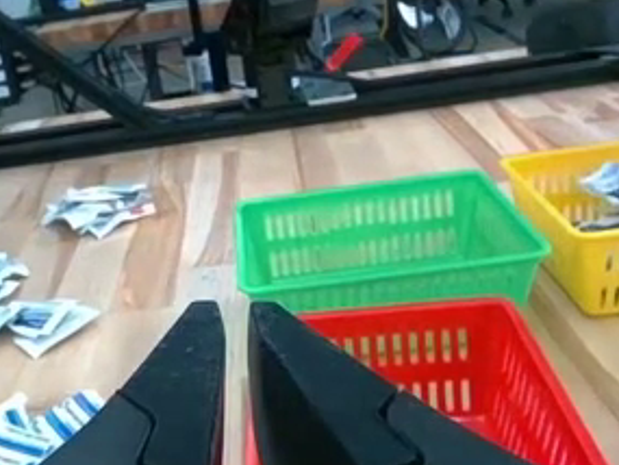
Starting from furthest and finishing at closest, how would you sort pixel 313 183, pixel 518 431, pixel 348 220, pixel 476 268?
pixel 313 183, pixel 348 220, pixel 476 268, pixel 518 431

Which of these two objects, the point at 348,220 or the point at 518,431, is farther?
the point at 348,220

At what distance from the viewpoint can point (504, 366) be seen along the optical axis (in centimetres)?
30.8

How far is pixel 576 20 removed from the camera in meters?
0.35

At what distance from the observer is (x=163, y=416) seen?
6.9 centimetres

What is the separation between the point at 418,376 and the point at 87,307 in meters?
0.23

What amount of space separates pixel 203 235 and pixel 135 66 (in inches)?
52.71

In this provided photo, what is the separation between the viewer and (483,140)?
662 millimetres

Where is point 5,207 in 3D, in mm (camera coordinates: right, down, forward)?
(-286, -23, 627)

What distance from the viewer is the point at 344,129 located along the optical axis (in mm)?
729

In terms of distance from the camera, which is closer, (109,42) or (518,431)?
(518,431)

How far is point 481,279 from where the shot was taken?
0.36 m

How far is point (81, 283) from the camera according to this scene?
48.2 centimetres

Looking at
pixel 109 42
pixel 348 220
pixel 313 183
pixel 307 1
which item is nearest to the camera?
pixel 348 220

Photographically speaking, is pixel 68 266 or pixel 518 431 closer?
pixel 518 431

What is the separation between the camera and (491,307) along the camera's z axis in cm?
31.7

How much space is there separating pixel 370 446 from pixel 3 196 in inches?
26.34

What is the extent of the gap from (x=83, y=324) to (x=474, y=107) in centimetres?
47.8

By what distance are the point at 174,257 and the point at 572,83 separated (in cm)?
48.2

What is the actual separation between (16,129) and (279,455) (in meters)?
0.81

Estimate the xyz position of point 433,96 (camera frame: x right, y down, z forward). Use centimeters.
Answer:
(12.4, -14.2, 76.8)

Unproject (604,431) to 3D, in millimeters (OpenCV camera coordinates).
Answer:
(122, 84, 324)

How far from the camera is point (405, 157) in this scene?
64.3 cm
